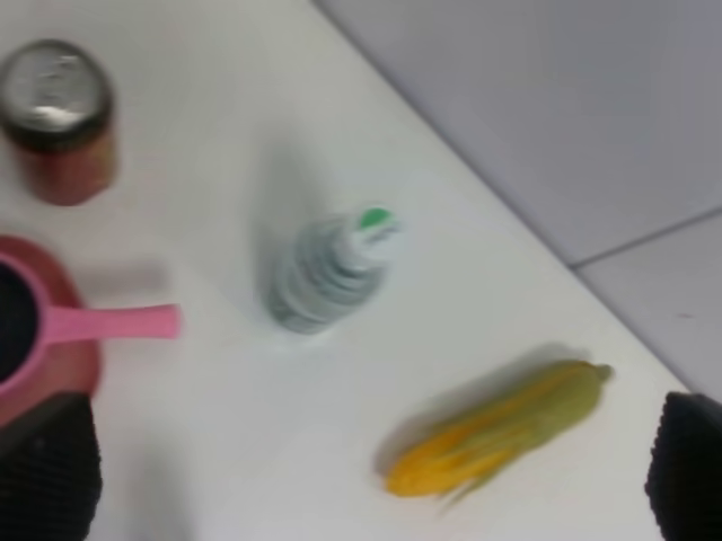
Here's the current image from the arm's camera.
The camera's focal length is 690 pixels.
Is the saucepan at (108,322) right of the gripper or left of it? left
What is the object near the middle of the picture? It is a clear plastic bottle with a white and green cap.
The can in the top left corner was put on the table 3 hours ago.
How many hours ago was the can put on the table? 3 hours ago
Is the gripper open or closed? The gripper is open, with its two dark fingers far apart.
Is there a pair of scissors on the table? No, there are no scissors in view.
